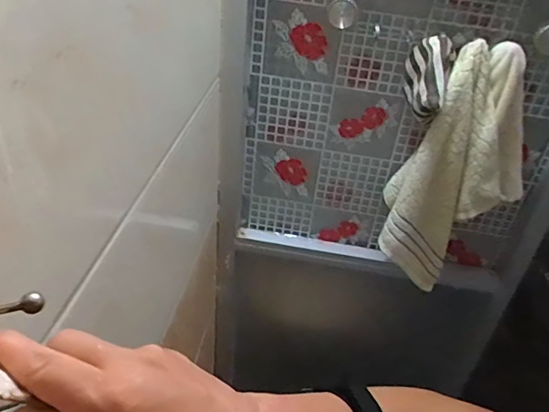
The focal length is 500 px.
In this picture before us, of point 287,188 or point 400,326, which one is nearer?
point 287,188

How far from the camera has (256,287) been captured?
1.274 m

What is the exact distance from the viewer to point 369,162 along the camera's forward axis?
1000 millimetres

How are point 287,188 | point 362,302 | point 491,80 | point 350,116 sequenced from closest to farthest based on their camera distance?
point 491,80 < point 350,116 < point 287,188 < point 362,302

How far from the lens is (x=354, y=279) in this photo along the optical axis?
3.776ft

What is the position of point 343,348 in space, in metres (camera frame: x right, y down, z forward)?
(0.195, 0.402, 1.399)

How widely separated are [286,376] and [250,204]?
0.621 meters

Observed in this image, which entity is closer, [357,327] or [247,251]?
[247,251]

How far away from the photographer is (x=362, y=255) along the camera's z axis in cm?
109.1

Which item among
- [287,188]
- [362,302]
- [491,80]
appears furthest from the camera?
[362,302]

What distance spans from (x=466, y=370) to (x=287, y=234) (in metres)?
0.643

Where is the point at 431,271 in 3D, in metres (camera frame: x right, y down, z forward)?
(0.323, 0.135, 1.020)

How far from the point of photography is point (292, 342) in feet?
4.573

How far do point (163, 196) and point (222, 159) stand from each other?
0.477ft

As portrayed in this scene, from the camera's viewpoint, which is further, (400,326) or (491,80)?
(400,326)

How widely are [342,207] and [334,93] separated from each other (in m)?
0.259

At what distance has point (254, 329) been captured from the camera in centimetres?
138.9

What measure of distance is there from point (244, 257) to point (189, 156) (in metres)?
0.303

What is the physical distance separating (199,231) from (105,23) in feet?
2.332

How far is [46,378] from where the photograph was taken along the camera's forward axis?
219 millimetres

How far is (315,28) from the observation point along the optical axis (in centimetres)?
87.4

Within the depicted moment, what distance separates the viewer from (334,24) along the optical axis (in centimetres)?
84.2

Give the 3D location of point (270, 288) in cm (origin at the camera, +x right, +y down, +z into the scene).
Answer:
(-0.9, 21.1, 127.2)
